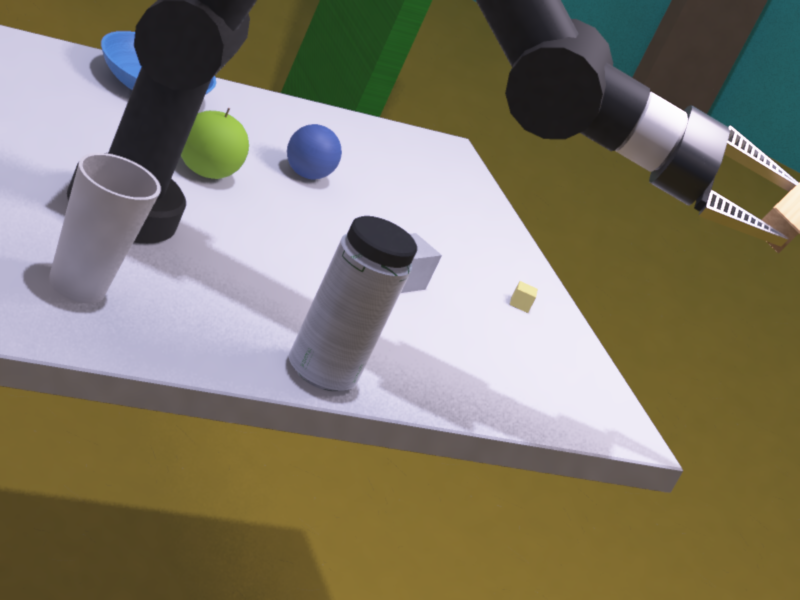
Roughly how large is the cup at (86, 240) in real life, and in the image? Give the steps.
True size ≈ 12.5 cm
Edge pixels: (61, 293), (127, 160)
Size in pixels = √((127 - 61)² + (293 - 160)²) = 148 px
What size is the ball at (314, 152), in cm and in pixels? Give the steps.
True size ≈ 5.5 cm
Edge pixels: (314, 124), (314, 178)
Size in pixels = 178 - 124 = 54 px
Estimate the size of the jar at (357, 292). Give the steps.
True size ≈ 15.5 cm
Edge pixels: (313, 385), (391, 222)
Size in pixels = √((391 - 313)² + (385 - 222)²) = 181 px
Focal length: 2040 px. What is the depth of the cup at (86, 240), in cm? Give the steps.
Depth = focal length · true size / size in pixels = 2040 · 12.5 / 148 = 172.3 cm
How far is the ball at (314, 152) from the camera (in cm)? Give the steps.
Depth = focal length · true size / size in pixels = 2040 · 5.5 / 54 = 207.8 cm
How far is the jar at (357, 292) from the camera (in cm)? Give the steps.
Depth = focal length · true size / size in pixels = 2040 · 15.5 / 181 = 174.7 cm
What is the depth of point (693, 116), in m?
1.721
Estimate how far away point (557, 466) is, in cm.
184.4
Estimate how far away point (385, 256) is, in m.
1.686
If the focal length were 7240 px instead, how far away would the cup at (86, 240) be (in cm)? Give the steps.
Depth = focal length · true size / size in pixels = 7240 · 12.5 / 148 = 611.5 cm
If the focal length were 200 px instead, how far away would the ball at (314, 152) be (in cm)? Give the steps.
Depth = focal length · true size / size in pixels = 200 · 5.5 / 54 = 20.4 cm
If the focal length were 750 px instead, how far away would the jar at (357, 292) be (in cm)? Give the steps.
Depth = focal length · true size / size in pixels = 750 · 15.5 / 181 = 64.2 cm
